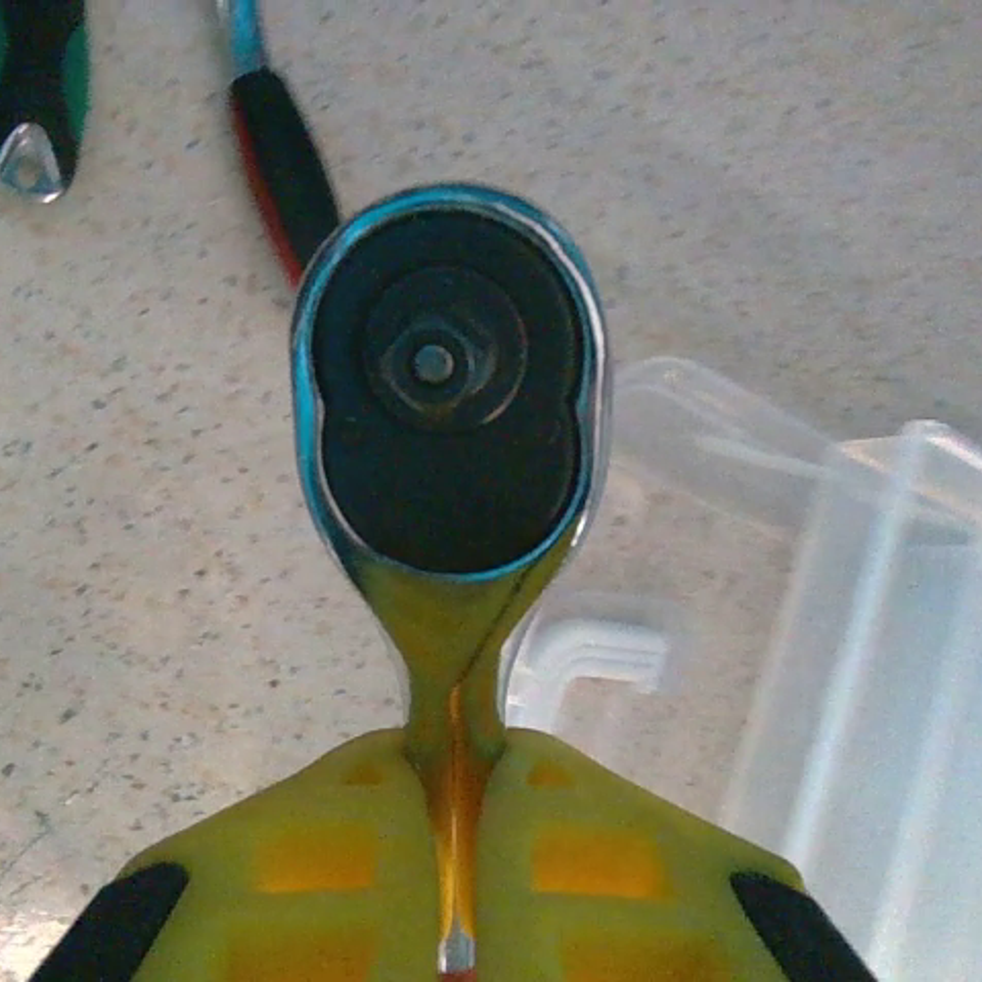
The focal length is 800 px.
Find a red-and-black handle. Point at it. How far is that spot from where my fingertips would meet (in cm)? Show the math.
Where the fingertips would meet: at (454, 782), depth ≈ 9.3 cm
Red-and-black handle: at (285, 174), depth ≈ 20.8 cm
Forward = object depth − fingertip depth = 20.8 − 9.3 = 11.5 cm
Right of the fingertips ≈ -4.3 cm
Down from the fingertips ≈ -11.7 cm
Total distance = √(forward² + right² + down²) = √(11.5² + (-4.3)² + (-11.7)²) = 17.0 cm
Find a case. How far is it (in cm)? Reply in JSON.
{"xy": [935, 676], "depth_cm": 34.1}
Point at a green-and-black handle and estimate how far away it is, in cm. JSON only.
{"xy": [31, 93], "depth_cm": 18.2}
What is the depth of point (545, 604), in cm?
26.2
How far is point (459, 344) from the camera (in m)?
0.078
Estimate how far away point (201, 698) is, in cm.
22.0
